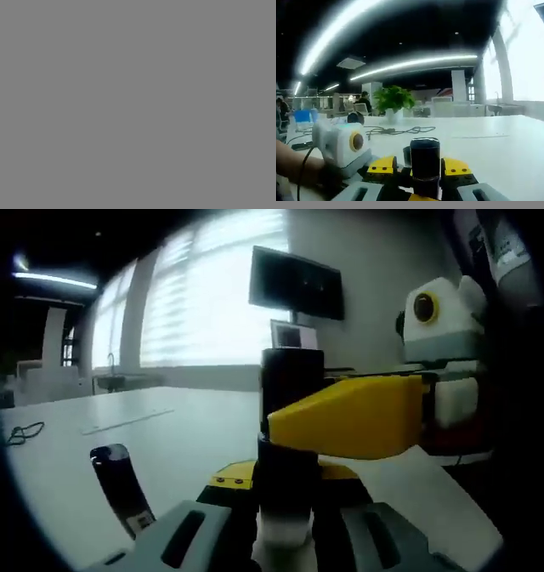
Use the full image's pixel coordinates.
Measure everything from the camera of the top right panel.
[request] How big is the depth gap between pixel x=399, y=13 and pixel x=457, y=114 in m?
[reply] Just about 0.44 meters.
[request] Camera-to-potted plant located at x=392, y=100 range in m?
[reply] It's 0.85 meters away.
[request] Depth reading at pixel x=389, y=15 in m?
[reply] I'd estimate 1.84 meters.
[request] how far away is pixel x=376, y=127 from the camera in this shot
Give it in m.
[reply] Roughly 0.79 meters.
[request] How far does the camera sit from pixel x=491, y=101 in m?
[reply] Somewhere near 2.66 meters.
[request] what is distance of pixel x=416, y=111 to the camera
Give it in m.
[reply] Somewhere near 4.36 meters.
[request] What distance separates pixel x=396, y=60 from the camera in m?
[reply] Roughly 4.03 meters from the viewpoint.
